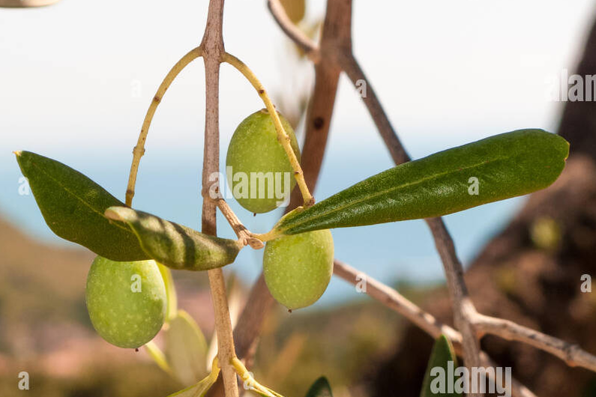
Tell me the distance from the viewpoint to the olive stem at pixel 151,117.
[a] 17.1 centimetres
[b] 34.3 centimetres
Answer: a
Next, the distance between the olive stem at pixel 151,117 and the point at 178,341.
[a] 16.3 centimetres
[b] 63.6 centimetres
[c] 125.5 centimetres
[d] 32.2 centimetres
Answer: a
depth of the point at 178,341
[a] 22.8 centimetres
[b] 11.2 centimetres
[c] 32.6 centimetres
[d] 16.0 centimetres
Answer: c
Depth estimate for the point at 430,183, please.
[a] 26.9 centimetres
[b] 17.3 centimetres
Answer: b
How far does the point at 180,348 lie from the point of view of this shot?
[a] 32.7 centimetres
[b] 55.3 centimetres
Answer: a
